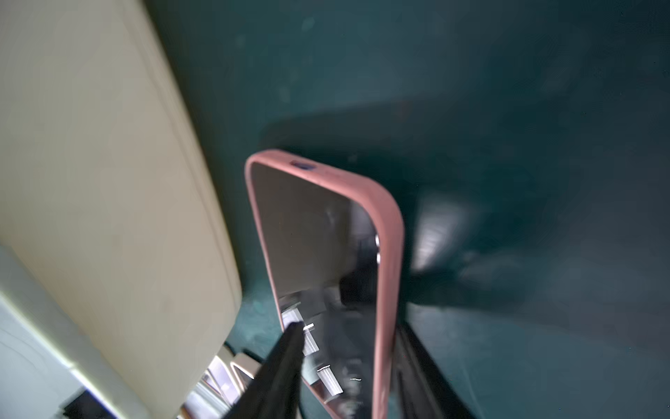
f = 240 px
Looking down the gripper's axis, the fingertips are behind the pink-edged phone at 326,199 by 8 millimeters.
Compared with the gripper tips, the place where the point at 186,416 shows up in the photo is lower.
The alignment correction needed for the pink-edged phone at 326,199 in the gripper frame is 5 millimeters left and 54 millimeters up.
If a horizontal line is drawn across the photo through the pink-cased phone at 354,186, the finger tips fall below it.
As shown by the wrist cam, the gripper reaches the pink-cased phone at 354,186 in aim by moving up.
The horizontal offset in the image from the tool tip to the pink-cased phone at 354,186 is 3 millimeters right.
